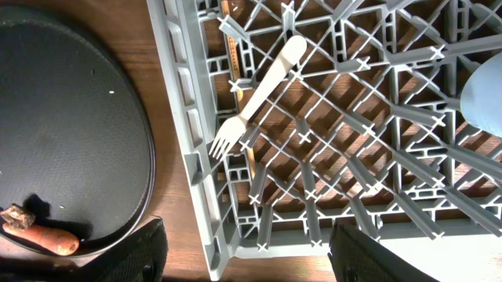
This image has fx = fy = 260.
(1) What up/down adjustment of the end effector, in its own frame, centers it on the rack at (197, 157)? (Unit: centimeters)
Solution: 4.9 cm down
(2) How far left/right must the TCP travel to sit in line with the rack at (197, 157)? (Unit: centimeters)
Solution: 5.2 cm left
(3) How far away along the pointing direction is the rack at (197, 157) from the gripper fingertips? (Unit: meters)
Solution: around 0.148 m
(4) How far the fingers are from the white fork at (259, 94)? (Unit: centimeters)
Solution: around 19.9 cm
